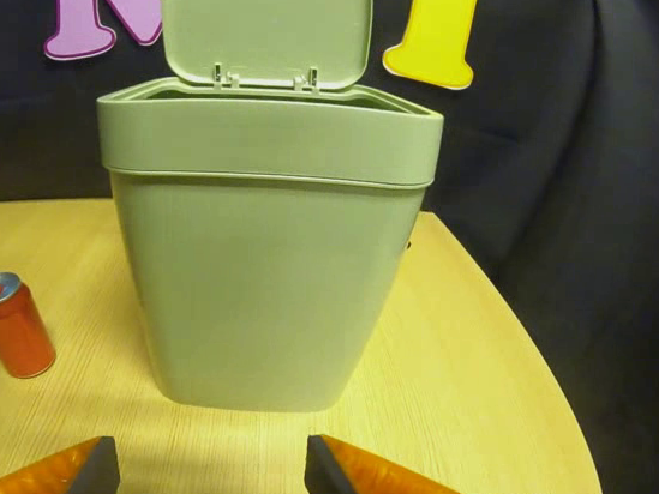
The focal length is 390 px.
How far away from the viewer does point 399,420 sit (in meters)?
0.334

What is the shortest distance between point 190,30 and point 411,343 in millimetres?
434

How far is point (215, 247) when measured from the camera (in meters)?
0.216

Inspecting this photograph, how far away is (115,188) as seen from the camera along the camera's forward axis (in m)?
0.196

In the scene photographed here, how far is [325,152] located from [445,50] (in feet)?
1.588

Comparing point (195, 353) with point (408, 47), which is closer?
point (195, 353)

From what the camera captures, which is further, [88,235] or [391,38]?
[88,235]

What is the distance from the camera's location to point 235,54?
0.312 meters

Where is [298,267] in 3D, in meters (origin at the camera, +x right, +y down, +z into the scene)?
(-0.019, 0.014, 0.232)

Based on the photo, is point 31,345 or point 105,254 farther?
point 105,254

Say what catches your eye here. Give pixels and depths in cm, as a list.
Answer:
- orange pop can [13, 324]: 24.8 cm
- wooden table [474, 344]: 45.1 cm
- green garbage bin [264, 272]: 23.0 cm

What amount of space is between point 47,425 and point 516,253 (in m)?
0.904

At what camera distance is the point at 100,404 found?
0.280 meters

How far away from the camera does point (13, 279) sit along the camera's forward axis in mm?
259

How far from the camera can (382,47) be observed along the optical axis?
0.507 meters

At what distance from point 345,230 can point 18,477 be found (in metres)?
0.205

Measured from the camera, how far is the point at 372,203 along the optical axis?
0.215 meters

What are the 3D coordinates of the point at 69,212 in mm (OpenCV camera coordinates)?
(-479, -86, 604)
